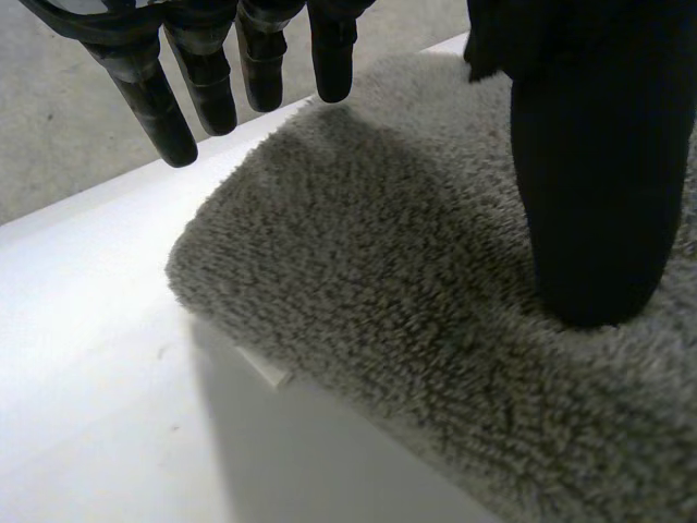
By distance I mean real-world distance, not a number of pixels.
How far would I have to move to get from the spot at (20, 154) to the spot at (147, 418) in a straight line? approximately 18.3 inches
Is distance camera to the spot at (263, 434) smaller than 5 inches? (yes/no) no
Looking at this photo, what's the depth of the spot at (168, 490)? approximately 9.8 inches
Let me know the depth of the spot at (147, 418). approximately 11.4 inches
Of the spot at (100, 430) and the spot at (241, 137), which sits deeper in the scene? the spot at (241, 137)
